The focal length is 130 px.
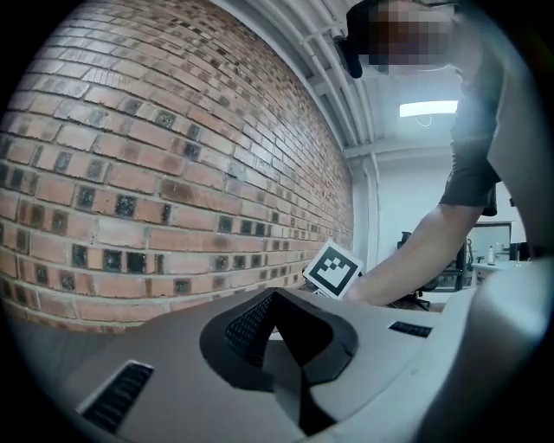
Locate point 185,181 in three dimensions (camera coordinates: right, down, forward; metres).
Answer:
(-0.235, -0.096, 0.292)

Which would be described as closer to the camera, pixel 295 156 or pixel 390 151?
pixel 295 156

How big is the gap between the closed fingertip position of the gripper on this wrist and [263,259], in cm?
41.2

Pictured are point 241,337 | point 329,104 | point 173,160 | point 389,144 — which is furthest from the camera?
point 389,144

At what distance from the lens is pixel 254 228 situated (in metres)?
0.470

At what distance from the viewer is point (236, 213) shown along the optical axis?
414mm

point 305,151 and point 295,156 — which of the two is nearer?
point 295,156

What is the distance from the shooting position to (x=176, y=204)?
27.6 cm

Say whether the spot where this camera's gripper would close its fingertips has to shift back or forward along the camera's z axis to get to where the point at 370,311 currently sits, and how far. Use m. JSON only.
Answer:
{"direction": "back", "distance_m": 0.052}

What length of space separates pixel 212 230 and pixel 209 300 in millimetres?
211

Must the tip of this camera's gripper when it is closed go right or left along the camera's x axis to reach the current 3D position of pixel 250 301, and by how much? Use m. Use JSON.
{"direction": "left", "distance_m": 0.026}

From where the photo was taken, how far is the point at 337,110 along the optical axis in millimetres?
1436

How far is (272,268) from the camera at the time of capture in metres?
0.541

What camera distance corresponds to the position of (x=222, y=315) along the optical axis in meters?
0.061

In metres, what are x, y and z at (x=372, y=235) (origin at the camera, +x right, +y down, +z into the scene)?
(1.633, 0.299, 1.915)

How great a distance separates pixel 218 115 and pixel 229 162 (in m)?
0.173

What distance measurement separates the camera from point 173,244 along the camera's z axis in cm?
26.8

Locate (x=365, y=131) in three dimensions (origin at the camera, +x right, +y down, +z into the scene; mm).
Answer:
(1348, -1320, 1524)

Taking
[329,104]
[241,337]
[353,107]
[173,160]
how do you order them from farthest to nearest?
[329,104] → [353,107] → [173,160] → [241,337]

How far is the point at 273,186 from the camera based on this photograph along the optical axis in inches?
22.07

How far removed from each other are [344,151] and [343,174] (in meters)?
0.520

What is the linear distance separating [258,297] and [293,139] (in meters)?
0.812

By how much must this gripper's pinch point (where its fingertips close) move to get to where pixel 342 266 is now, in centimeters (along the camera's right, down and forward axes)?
(8.2, 1.2, 5.1)

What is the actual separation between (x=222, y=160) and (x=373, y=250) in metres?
2.442

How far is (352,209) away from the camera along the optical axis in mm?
2318

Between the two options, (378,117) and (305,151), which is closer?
(305,151)

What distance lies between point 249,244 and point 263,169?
0.993 feet
